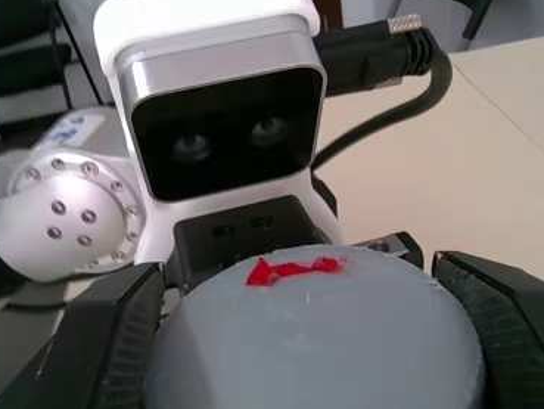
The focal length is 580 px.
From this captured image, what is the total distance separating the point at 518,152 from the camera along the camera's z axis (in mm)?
498

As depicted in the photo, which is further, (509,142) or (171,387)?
(509,142)

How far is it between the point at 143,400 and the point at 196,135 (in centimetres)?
6.6

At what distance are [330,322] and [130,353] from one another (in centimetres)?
2.8

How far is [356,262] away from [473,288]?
0.060 feet

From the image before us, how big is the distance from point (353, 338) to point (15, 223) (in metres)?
0.187

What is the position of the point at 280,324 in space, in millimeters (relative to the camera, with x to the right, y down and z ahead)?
(1, 17, 83)

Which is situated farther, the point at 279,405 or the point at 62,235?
the point at 62,235

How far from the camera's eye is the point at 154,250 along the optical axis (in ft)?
0.511

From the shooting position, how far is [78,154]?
22.0cm

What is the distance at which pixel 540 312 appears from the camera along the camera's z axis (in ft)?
0.234

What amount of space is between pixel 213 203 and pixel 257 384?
82 mm

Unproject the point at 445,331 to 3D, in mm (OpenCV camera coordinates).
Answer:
(23, 17, 79)

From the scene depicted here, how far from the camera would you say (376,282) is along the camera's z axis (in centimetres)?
8.8

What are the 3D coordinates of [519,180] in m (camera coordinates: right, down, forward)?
(0.195, -0.019, 0.464)

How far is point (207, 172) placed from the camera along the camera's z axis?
141mm

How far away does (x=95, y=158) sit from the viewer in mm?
221

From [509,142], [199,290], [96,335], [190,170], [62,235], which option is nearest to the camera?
[96,335]

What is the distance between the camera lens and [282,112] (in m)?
0.130

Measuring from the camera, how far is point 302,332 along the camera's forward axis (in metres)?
0.080

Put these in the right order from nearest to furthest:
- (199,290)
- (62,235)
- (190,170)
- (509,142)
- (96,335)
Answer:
(96,335)
(199,290)
(190,170)
(62,235)
(509,142)

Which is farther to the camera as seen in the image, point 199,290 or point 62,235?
point 62,235

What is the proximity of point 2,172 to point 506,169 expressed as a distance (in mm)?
389
